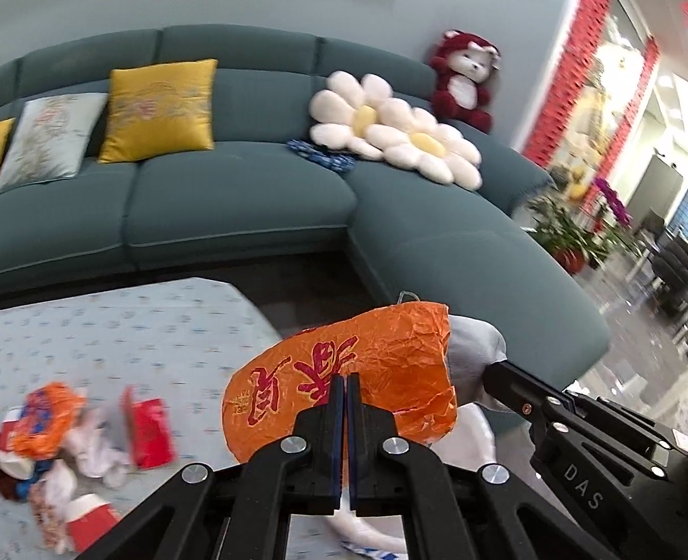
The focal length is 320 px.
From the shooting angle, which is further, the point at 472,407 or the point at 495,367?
the point at 472,407

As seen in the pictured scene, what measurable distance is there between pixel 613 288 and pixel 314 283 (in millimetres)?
3014

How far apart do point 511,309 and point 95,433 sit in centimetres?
83.4

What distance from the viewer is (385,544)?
24.3 centimetres

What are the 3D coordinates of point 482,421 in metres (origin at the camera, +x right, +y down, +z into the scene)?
(0.192, 0.193, 0.381)

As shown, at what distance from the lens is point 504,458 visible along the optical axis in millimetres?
823

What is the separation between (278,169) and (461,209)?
0.626 m

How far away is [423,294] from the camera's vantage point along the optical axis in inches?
28.80

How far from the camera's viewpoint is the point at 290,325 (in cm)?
104.2

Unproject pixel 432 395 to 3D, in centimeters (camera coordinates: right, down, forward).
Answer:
(3.6, 4.7, 12.1)

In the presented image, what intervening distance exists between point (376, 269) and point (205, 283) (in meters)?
0.481

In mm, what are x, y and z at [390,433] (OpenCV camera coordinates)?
(14, 45, 85)

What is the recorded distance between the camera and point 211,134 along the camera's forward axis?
1077mm

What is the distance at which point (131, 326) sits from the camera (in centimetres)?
40.0

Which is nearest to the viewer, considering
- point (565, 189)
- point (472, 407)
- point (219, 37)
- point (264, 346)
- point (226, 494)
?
point (226, 494)

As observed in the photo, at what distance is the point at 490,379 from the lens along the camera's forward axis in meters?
0.155

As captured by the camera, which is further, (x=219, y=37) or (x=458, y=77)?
(x=458, y=77)

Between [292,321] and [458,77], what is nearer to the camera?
[292,321]

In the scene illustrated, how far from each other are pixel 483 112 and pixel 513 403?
6.224 feet

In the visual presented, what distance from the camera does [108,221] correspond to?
677 mm

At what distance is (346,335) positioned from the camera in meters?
0.146

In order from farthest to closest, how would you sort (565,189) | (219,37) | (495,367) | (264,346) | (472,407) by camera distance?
(565,189) → (219,37) → (264,346) → (472,407) → (495,367)

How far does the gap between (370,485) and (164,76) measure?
4.245ft
